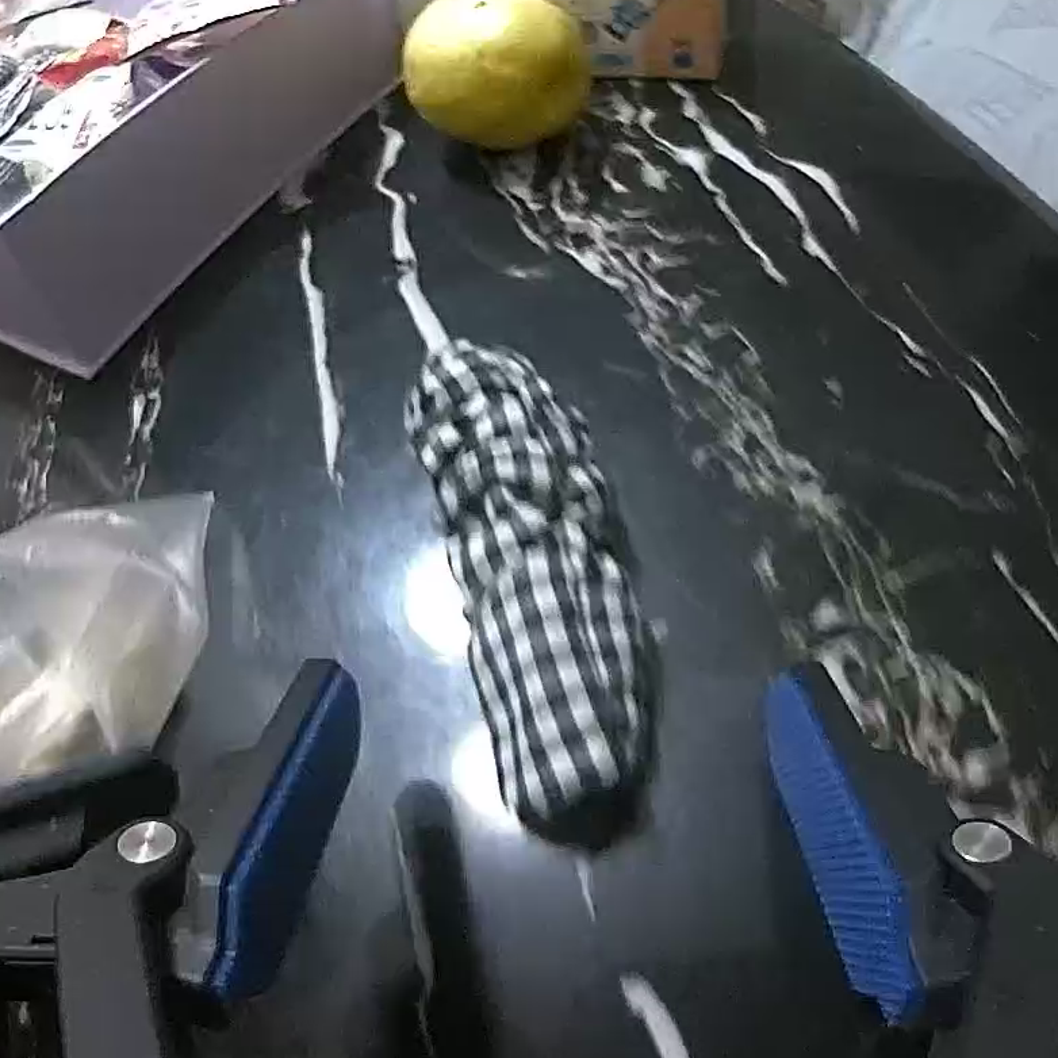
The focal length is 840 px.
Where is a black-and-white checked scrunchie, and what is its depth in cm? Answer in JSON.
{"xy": [540, 571], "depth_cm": 13.3}
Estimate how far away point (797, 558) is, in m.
0.152
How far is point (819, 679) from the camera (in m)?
0.110
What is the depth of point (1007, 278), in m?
0.191
